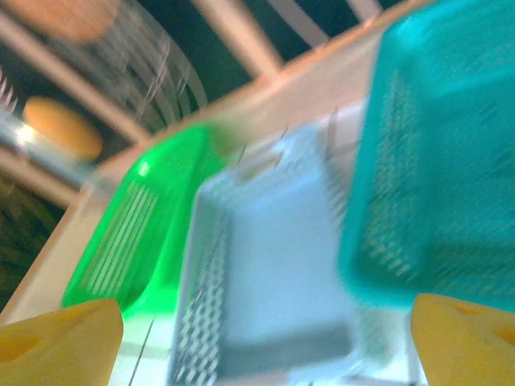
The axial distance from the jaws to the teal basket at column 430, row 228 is 0.206 m.
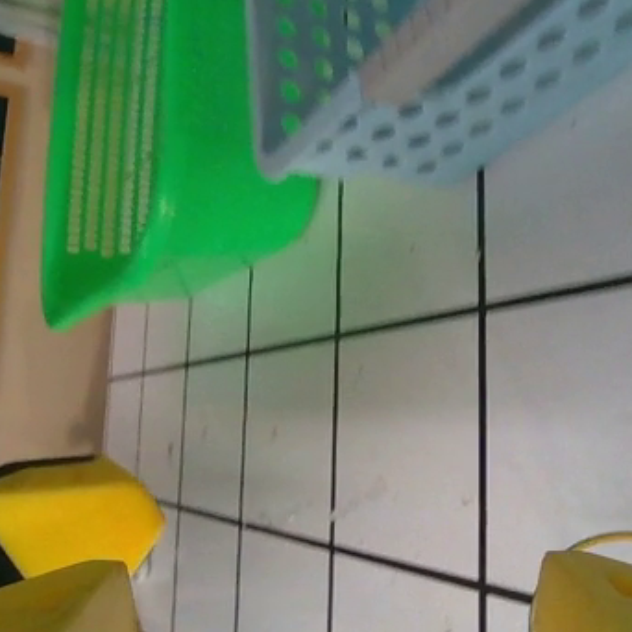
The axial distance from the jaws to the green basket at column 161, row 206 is 0.233 m.
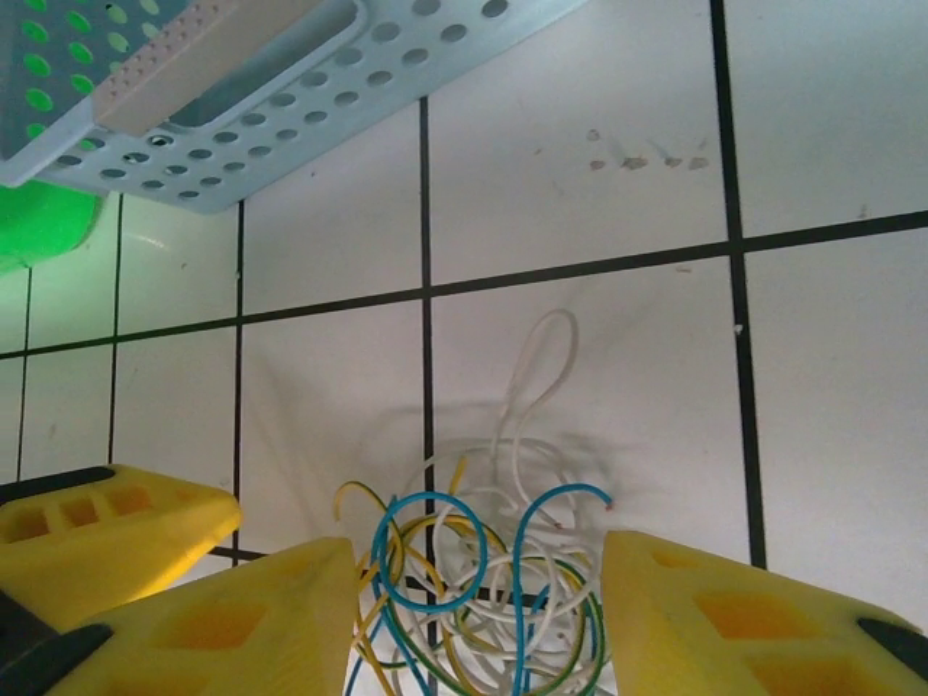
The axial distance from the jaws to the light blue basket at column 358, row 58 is 0.133 m.
